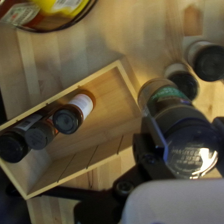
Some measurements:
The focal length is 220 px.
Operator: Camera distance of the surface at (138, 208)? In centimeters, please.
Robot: About 7.2 centimeters from the camera.
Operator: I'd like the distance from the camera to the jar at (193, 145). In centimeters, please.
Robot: Around 14.2 centimeters.
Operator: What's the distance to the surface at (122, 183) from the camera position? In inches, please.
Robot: It's about 4.2 inches away.
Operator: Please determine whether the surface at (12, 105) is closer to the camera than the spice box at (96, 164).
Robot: nope
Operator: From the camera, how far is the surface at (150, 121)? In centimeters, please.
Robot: I'd estimate 15.3 centimeters.
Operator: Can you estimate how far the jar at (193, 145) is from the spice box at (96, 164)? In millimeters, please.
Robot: It comes to 266 millimeters.
